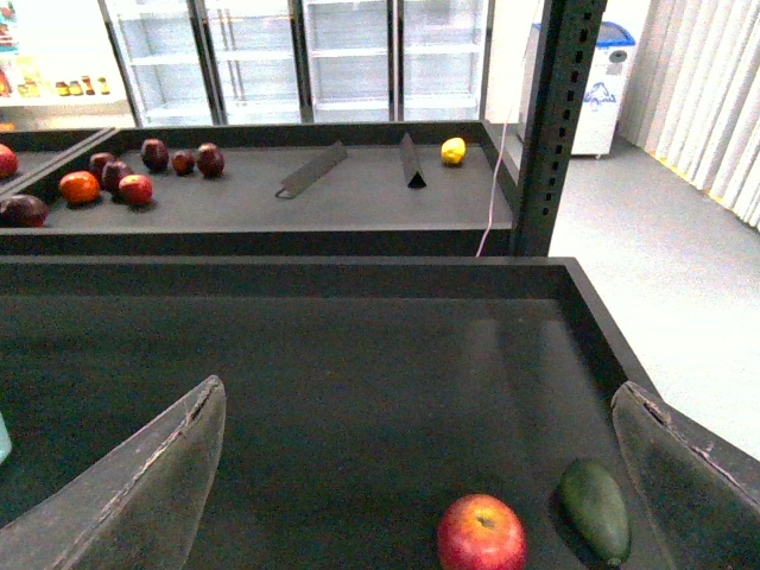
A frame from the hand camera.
Input: Okay so which is closer to the fingers, the dark green oval fruit or the apple?
Output: The apple
